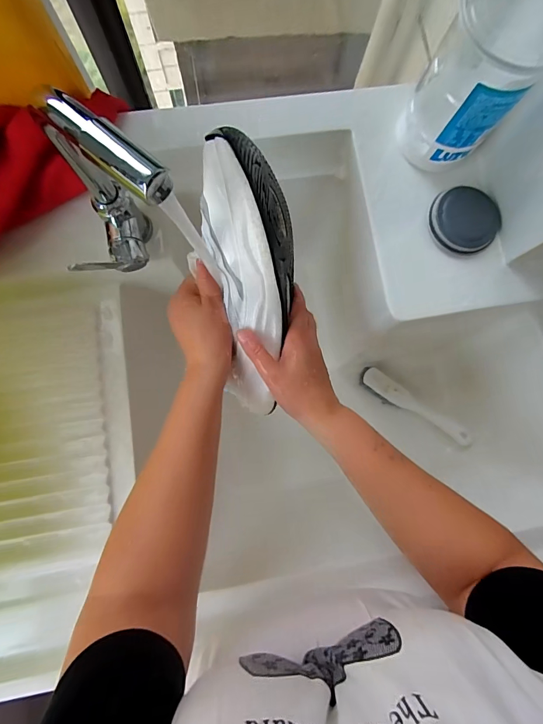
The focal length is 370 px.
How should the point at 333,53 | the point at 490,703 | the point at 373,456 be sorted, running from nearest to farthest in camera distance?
the point at 490,703, the point at 373,456, the point at 333,53

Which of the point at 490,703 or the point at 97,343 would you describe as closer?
the point at 490,703

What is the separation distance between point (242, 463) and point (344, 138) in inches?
19.01

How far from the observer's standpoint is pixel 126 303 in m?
0.488

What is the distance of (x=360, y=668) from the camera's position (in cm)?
22.8

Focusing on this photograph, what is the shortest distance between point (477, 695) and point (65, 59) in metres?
0.633

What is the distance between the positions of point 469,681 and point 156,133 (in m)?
0.570

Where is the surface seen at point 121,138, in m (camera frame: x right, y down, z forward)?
(-0.096, -0.143, 0.236)

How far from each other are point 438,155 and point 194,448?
1.358 ft

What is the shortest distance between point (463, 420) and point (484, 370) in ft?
0.331

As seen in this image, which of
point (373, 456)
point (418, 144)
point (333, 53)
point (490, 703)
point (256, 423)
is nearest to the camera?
point (490, 703)

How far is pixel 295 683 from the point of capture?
22.7 cm

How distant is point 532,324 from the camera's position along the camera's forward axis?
1.593 feet

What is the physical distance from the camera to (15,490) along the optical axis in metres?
0.462

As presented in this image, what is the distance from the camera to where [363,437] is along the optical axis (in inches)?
13.92

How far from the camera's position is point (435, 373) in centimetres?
64.7

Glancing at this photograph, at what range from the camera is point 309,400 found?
360 millimetres

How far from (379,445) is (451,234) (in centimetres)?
25.9

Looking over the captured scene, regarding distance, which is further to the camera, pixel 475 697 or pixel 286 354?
pixel 286 354

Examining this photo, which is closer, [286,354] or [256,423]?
[286,354]

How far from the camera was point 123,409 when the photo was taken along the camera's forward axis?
1.513 feet

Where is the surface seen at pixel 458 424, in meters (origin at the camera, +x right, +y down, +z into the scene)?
(0.318, 0.106, 0.626)

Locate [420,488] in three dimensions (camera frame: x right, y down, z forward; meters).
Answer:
(0.140, 0.119, 0.345)
